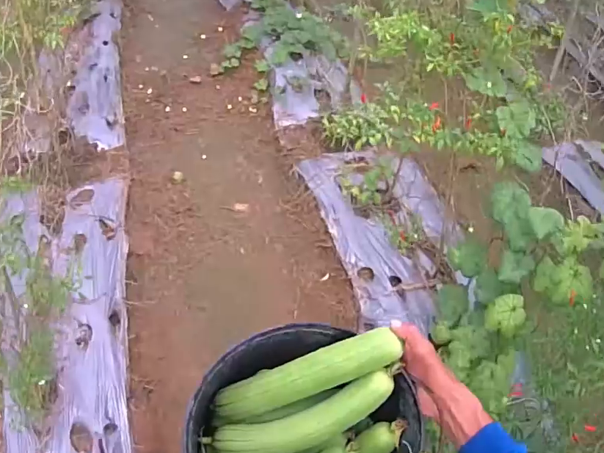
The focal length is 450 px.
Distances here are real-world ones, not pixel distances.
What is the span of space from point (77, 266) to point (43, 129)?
2.418ft

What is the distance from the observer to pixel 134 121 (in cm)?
228.1

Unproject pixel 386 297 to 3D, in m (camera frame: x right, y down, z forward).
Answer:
(0.319, 0.264, 1.641)

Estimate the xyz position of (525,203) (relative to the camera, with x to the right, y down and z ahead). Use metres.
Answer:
(0.623, -0.042, 1.131)

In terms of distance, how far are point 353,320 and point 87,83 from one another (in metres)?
1.923

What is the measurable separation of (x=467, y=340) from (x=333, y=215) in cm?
84.5

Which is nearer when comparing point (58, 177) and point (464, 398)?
point (464, 398)

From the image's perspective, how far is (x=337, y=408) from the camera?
55.9cm

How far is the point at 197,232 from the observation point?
1881 mm

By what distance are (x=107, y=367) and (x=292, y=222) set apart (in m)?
0.978

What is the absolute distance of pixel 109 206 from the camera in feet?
5.734

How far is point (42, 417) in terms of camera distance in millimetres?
1143

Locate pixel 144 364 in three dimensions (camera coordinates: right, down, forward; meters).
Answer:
(-0.517, 0.489, 1.441)

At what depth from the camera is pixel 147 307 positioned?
1.570m

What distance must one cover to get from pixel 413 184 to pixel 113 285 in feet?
4.208

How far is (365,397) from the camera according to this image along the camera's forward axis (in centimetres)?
55.9

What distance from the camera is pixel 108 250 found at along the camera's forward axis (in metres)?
1.624

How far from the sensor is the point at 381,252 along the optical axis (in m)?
1.731

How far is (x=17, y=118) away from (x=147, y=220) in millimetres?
742
